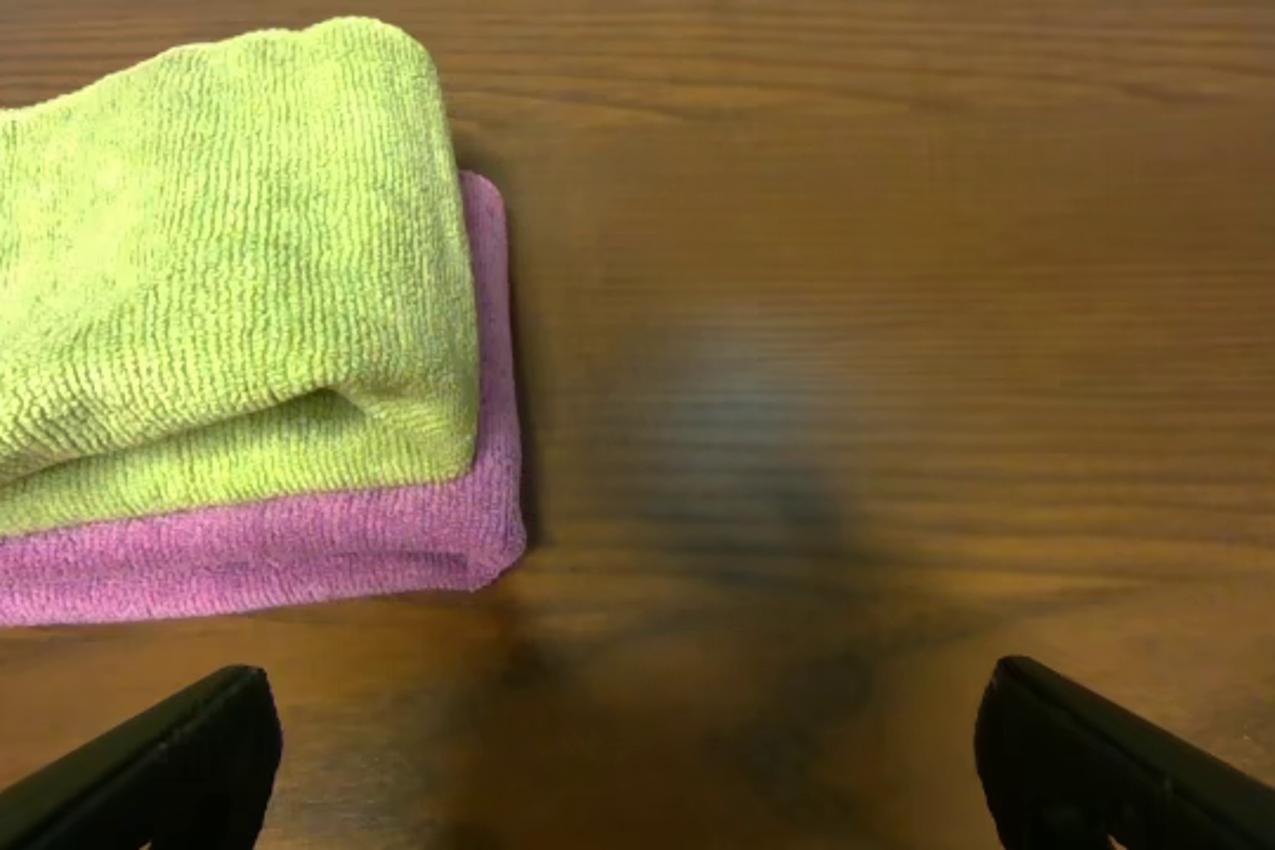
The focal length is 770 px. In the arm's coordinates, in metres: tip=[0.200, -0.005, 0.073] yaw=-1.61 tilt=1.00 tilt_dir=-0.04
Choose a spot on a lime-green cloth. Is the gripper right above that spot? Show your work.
Lime-green cloth: at (164, 293)
Spot straight below the gripper: (606, 780)
Gap right in the image: about -0.079 m
Gap up in the image: about 0.068 m
Image right, in the arm's axes = (cos(yaw), sin(yaw)) = (cos(-1.61), sin(-1.61)) = (-0.039, -0.999)
Image up, in the arm's axes = (-sin(yaw), cos(yaw)) = (0.999, -0.039)
Move = gap right * image right + gap up * image up = -0.079 * (-0.039, -0.999) + 0.068 * (0.999, -0.039) = (0.071, 0.076) m
Target = tip + move = (0.200, -0.005) + (0.071, 0.076) = (0.271, 0.071) m
Length of the move = sqrt(0.071^2 + 0.076^2) = 0.104 m
Lined up (within 0.02 m)? 0.104 >= 0.02, so no
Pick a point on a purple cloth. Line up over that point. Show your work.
Purple cloth: at (315, 546)
Spot straight below the gripper: (606, 780)
Gap right in the image: about -0.065 m
Gap up in the image: about 0.043 m
Image right, in the arm's axes = (cos(yaw), sin(yaw)) = (cos(-1.61), sin(-1.61)) = (-0.039, -0.999)
Image up, in the arm's axes = (-sin(yaw), cos(yaw)) = (0.999, -0.039)
Move = gap right * image right + gap up * image up = -0.065 * (-0.039, -0.999) + 0.043 * (0.999, -0.039) = (0.045, 0.063) m
Target = tip + move = (0.200, -0.005) + (0.045, 0.063) = (0.245, 0.058) m
Length of the move = sqrt(0.045^2 + 0.063^2) = 0.077 m
Lined up before moving (within 0.02 m)? 0.077 >= 0.02, so no
